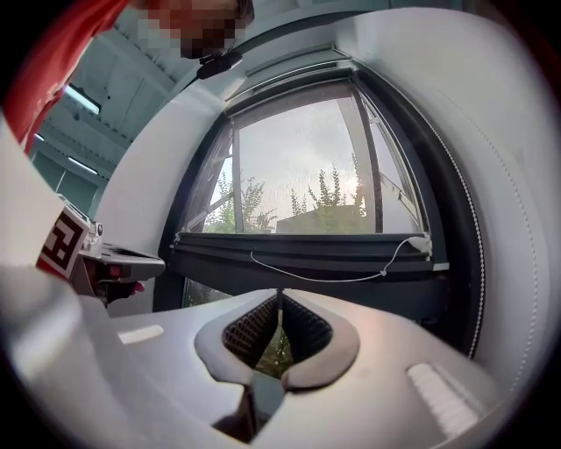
Q: I'd like to know which is nearer the camera: the spot at (180, 215) or the spot at (318, 158).
(A) the spot at (318, 158)
(B) the spot at (180, 215)
A: (B)
Q: What's the range from the camera to the spot at (212, 136)?
(A) 0.555 m
(B) 0.336 m
A: (A)
Q: Determine whether the spot at (242, 251) is positioned farther from the camera than the spot at (322, 183).
(A) Yes
(B) No
A: (B)
Q: From the camera, how far is the spot at (202, 185)?
(A) 0.318 m
(B) 0.531 m
(C) 0.190 m
(D) 0.114 m
A: (B)
Q: Please determine how far apart the spot at (212, 136) and the spot at (202, 185) are.
(A) 0.185 m
(B) 0.381 m
(C) 0.129 m
(D) 0.265 m
A: (D)
Q: Where along the depth axis is the spot at (253, 167), counting from the camera?
(A) 1.002 m
(B) 0.679 m
A: (B)
Q: Straight-line distance, the spot at (180, 215) to the spot at (318, 158)?
(A) 0.607 m
(B) 1.611 m
(C) 2.623 m
(D) 0.989 m
A: (A)
